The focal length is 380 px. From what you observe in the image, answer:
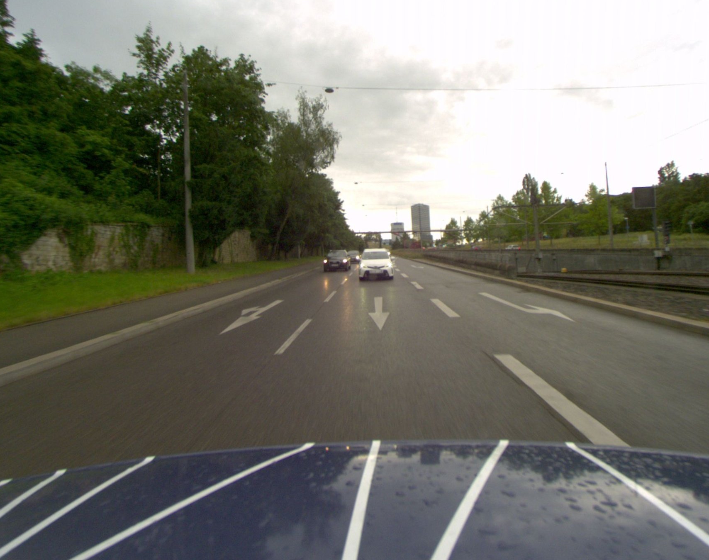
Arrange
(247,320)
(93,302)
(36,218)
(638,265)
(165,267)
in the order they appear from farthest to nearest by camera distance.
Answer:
(638,265)
(165,267)
(36,218)
(93,302)
(247,320)

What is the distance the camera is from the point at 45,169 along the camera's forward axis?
17833mm

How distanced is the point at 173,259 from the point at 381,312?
18317 millimetres

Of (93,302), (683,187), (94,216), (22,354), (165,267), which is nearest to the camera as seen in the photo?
(22,354)

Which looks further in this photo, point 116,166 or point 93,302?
point 116,166

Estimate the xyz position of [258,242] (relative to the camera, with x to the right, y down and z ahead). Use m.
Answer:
(-10.10, -4.11, 40.71)

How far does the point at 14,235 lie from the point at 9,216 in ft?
2.21

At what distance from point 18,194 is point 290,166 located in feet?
87.1

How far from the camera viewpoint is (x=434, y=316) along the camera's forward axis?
9.01m

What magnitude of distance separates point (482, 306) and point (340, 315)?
3.86 meters

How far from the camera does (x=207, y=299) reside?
12.9m

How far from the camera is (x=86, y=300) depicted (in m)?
11.7

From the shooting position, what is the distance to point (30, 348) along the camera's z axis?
6960 mm

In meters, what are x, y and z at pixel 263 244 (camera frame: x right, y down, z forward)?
(-10.00, -4.02, 42.68)

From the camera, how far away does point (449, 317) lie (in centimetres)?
879

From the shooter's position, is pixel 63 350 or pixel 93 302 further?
pixel 93 302

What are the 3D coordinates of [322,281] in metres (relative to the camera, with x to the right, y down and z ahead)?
(-1.56, 0.05, 19.74)

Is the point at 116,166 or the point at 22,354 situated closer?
the point at 22,354

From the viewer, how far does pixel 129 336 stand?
767 cm

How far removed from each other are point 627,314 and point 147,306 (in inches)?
491

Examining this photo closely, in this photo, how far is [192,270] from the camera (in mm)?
21079

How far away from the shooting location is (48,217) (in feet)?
46.8

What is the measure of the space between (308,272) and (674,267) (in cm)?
2696
